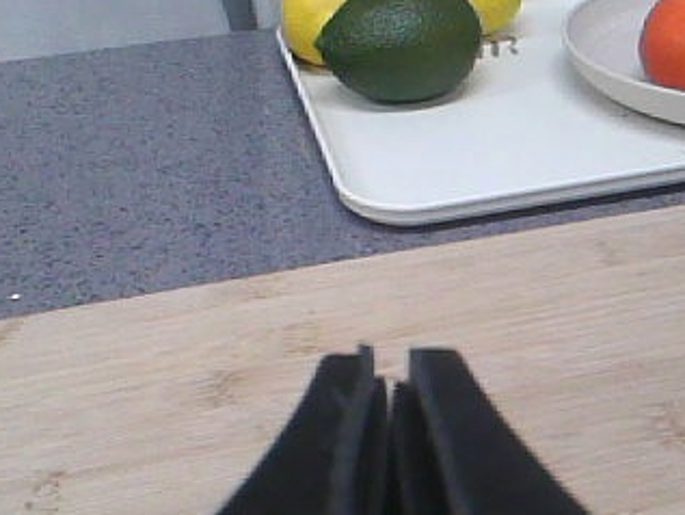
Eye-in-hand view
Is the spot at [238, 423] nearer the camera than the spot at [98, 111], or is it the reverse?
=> Pretty sure it's the spot at [238, 423].
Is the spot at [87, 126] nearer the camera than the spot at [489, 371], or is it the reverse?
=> Pretty sure it's the spot at [489, 371].
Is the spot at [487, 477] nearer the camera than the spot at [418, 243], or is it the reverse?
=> Pretty sure it's the spot at [487, 477].
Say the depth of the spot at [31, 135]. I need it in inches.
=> About 22.0 inches from the camera.
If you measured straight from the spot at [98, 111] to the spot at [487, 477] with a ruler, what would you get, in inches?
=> Straight line: 20.6 inches.
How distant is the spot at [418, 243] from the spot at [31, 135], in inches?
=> Somewhere around 9.0 inches.
